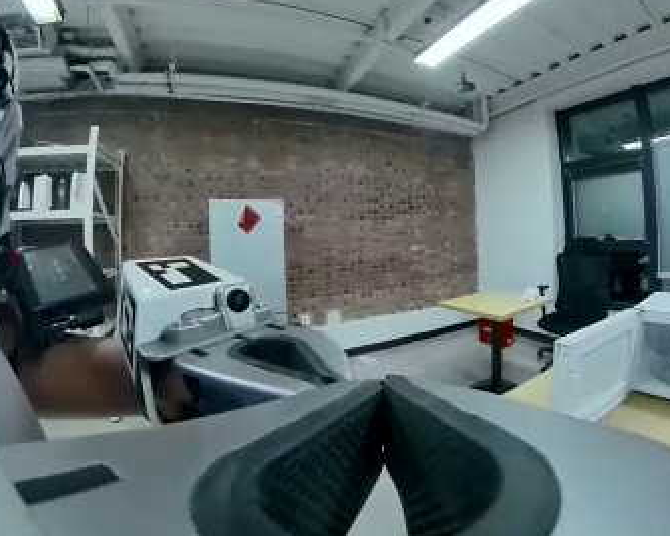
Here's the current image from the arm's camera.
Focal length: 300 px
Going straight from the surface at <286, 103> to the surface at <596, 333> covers 9.5 feet.
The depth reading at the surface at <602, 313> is 6.8 feet.
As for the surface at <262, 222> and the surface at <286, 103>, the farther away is the surface at <286, 103>.
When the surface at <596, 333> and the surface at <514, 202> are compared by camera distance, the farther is the surface at <514, 202>.
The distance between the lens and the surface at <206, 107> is 8.5 feet.
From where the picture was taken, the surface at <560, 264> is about 8.2 feet away.
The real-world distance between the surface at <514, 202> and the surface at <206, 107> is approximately 11.4 feet.
